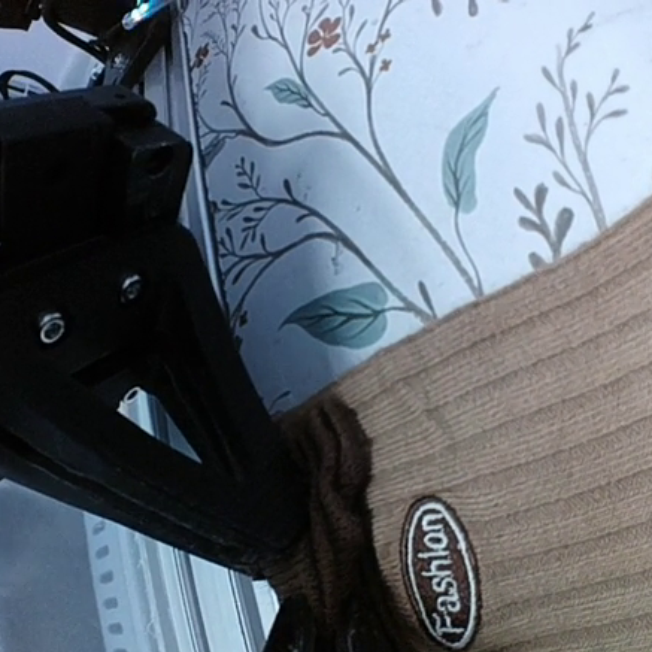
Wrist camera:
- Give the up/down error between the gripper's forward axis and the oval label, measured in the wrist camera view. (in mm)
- 21 mm up.
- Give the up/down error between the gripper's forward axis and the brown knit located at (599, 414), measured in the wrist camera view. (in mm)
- 51 mm up.
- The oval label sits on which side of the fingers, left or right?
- Right.
